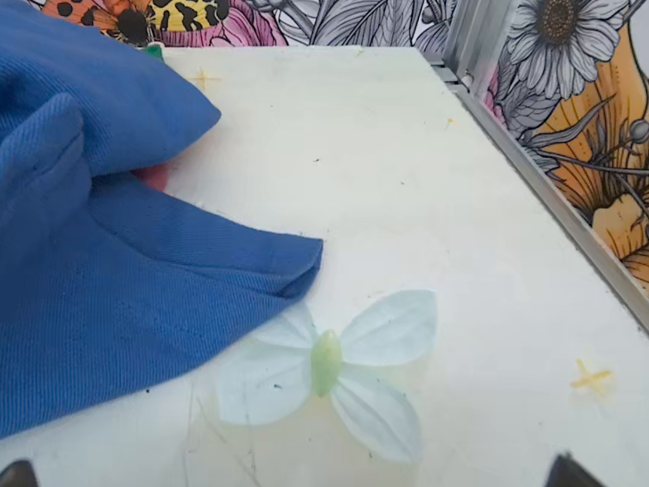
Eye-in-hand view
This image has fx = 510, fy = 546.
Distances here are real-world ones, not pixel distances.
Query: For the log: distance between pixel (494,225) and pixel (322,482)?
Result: 18.4 centimetres
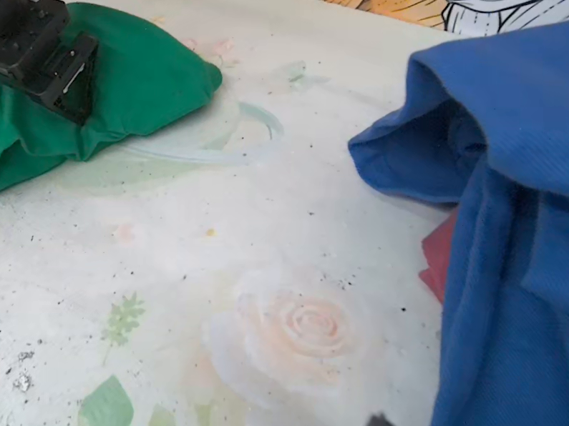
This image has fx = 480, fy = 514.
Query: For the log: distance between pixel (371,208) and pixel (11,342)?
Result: 24.7 centimetres
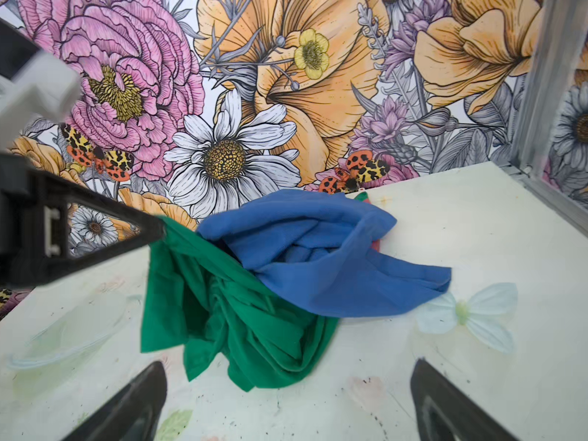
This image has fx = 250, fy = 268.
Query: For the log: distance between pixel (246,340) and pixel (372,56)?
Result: 45.4 centimetres
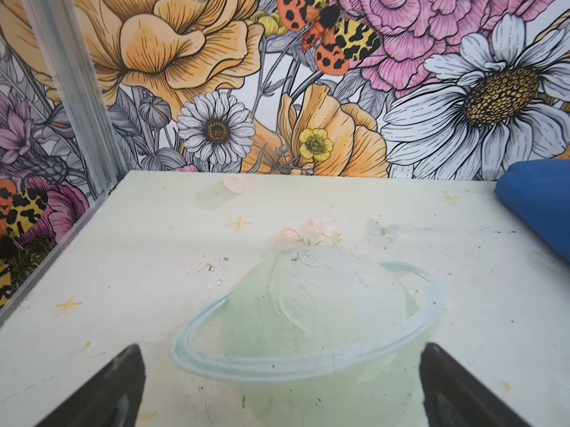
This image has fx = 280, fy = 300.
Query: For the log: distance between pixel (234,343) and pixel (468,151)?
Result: 47.4 centimetres
